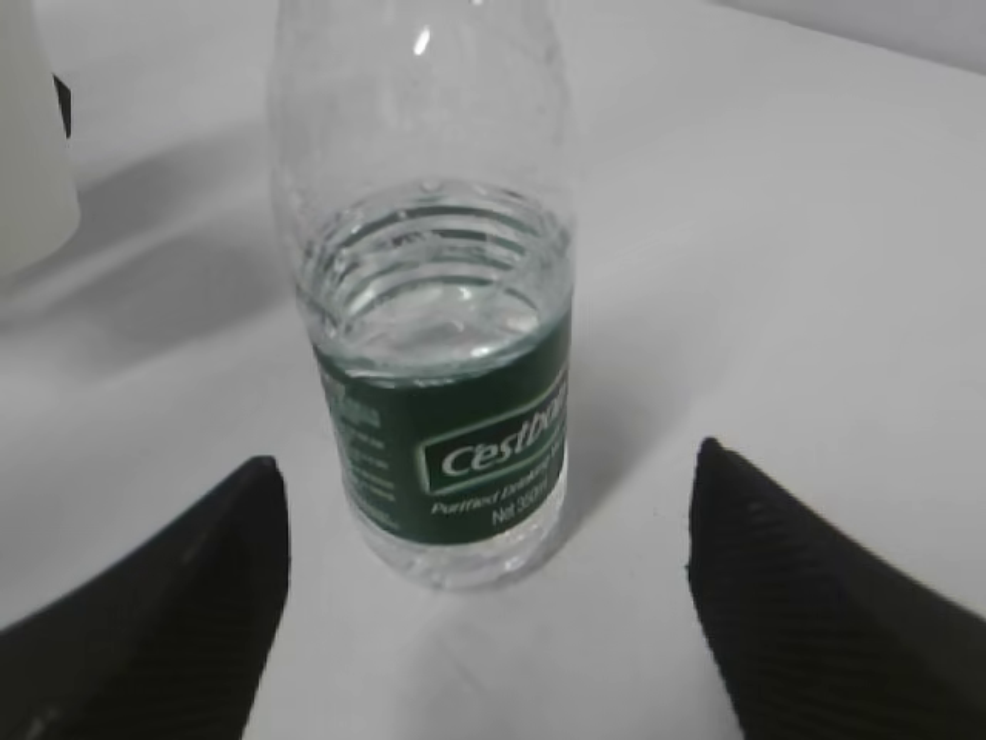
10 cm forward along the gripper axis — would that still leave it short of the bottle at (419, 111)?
Yes
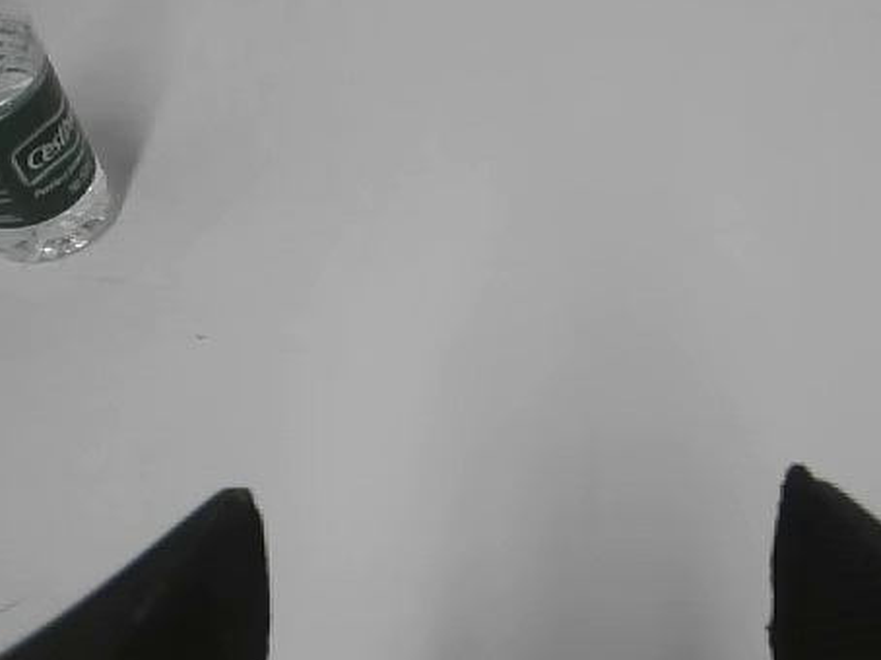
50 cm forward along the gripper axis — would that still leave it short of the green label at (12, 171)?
No
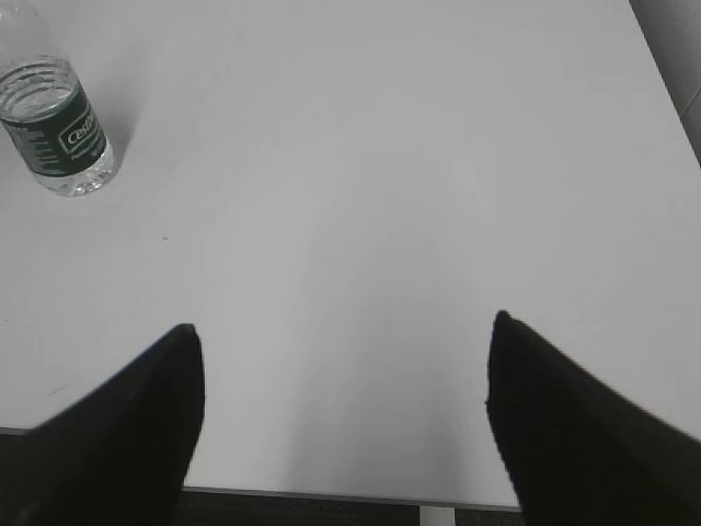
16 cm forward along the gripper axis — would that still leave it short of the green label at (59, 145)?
Yes
